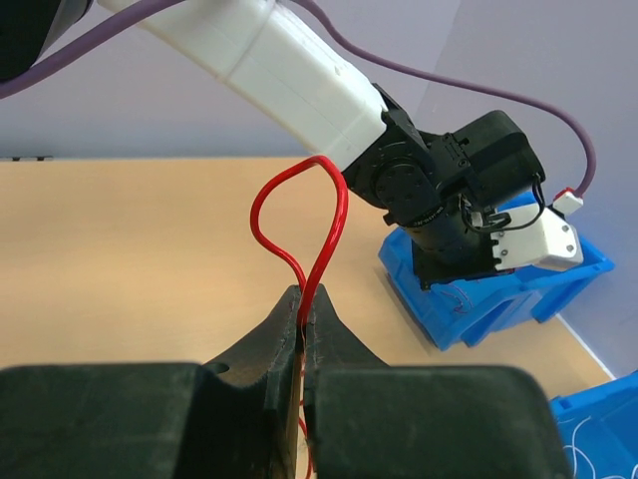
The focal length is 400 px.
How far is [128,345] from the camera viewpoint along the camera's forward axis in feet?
1.26

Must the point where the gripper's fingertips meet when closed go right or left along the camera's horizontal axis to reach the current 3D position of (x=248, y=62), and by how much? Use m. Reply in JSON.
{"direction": "left", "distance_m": 0.036}

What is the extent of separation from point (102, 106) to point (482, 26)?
1.974ft

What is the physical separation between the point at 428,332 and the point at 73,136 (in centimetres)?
58.1

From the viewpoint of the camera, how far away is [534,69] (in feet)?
1.82

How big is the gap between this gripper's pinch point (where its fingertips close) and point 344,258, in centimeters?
39.3

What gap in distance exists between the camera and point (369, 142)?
10.25 inches

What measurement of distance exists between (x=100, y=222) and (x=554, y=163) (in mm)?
613

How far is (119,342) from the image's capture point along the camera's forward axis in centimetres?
38.4

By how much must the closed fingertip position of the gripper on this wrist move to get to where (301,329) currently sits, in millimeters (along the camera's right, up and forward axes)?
(0, -3, -49)

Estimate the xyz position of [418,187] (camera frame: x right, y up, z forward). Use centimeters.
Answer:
(7.0, 4.0, 28.5)

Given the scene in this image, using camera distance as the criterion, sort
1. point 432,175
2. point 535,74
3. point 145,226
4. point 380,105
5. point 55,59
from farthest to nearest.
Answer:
point 535,74 > point 145,226 > point 432,175 > point 380,105 > point 55,59

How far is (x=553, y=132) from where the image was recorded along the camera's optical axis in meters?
0.54

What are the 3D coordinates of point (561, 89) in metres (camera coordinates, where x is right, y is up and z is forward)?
(0.324, 0.206, 0.525)

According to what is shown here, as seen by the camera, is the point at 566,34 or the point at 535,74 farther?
the point at 535,74

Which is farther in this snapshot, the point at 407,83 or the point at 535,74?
the point at 407,83

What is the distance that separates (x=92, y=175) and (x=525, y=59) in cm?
64.3

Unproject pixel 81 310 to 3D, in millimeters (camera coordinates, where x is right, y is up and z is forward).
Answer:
(-245, -70, 399)

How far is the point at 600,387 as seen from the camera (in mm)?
330

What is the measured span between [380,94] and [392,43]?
464 millimetres

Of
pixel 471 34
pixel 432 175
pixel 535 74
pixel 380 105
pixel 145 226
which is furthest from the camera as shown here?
pixel 471 34

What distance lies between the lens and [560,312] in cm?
55.4

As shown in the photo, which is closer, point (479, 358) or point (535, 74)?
point (479, 358)

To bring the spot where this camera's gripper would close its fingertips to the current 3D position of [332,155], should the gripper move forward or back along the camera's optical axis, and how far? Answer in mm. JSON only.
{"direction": "forward", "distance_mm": 116}

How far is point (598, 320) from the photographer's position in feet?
1.68

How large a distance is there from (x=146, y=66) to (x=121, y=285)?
1.068 ft

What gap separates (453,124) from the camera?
710 mm
